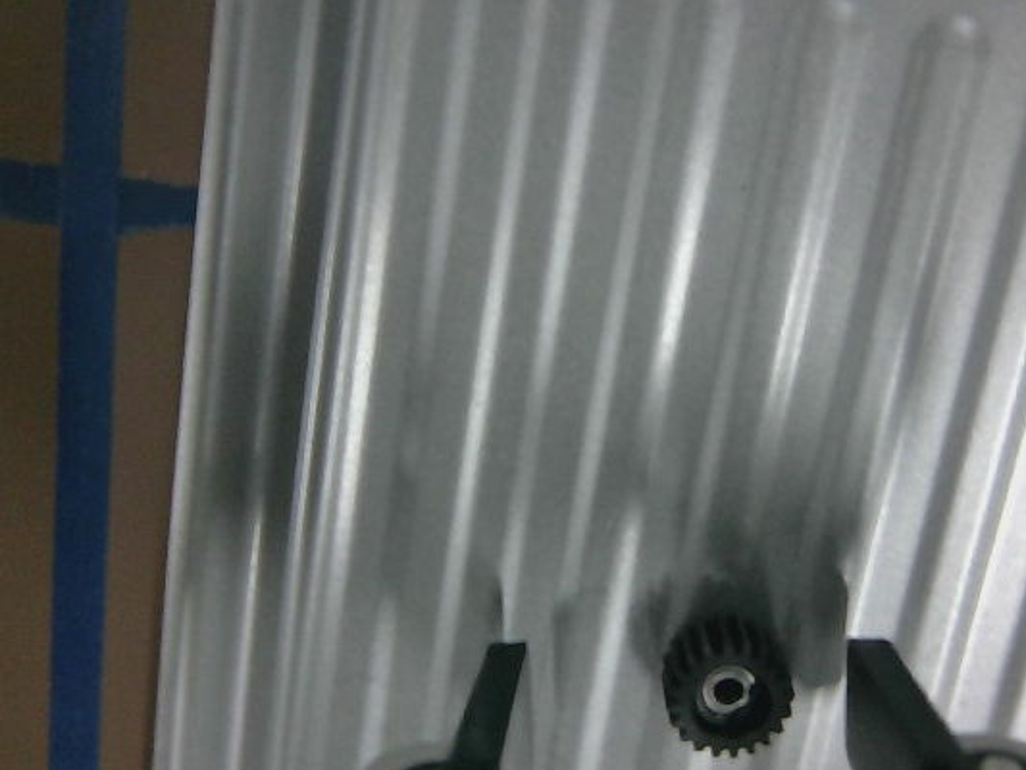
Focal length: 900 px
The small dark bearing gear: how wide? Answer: About 21 mm
